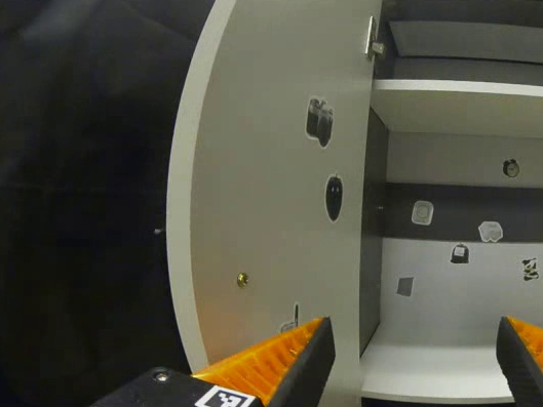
Please determine whether pixel (x=200, y=8) is closer to the camera than pixel (x=515, y=360). Yes or no? -> no
need distance pixel (x=392, y=287) to pixel (x=514, y=271)
Measure in cm. -> roughly 24.6 centimeters
What's the depth of pixel (x=426, y=377) in this frame (cm)? -> roughly 37.3 centimeters
Camera-to-pixel (x=158, y=213) range (cm)? -> roughly 80.6 centimeters
Are the camera and pixel (x=392, y=306) separated by more than 87 centimeters? Yes or no? -> no
How far is pixel (x=514, y=271) from where the picture was taken (cm)? -> roughly 47.8 centimeters
